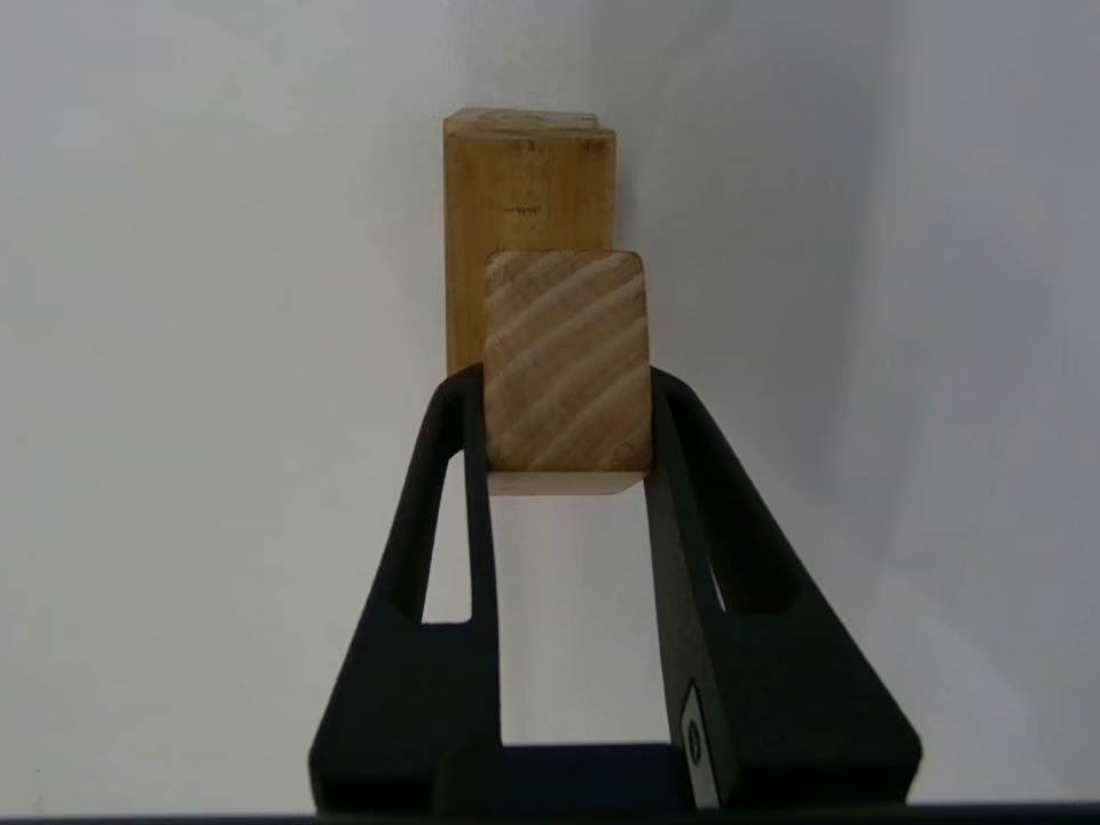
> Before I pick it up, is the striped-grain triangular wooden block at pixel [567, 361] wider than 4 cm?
no
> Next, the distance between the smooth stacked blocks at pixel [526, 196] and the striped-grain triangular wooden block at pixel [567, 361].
~3.5 cm
